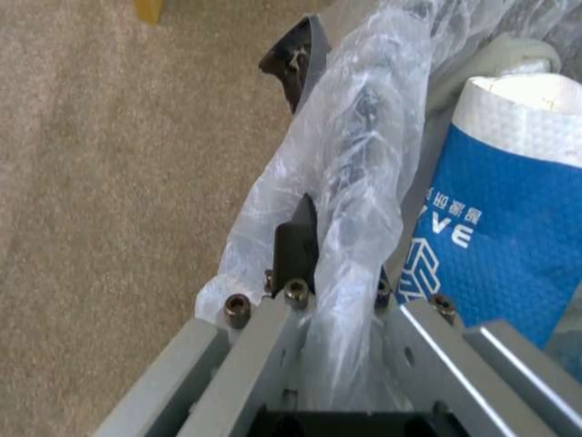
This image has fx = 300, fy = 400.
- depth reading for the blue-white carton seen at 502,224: 5.5in
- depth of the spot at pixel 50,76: 14.2in
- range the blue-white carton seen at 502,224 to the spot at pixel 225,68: 14.7in
